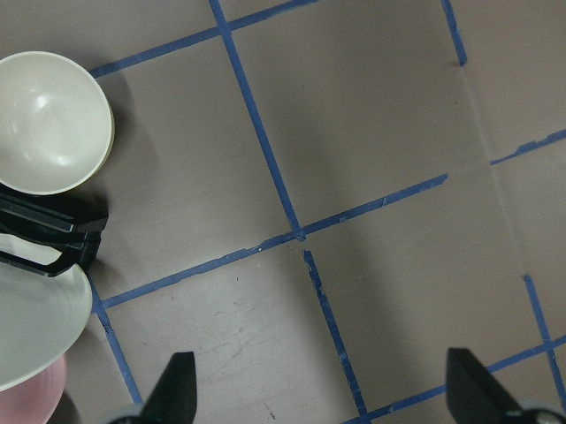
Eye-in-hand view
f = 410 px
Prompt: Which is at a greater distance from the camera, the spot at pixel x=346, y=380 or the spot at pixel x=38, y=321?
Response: spot at pixel x=346, y=380

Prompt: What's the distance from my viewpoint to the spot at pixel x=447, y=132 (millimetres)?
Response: 471

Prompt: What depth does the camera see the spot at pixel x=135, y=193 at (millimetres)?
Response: 456

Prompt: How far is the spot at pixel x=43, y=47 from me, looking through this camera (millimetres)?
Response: 437

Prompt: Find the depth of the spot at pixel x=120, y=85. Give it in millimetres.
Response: 446

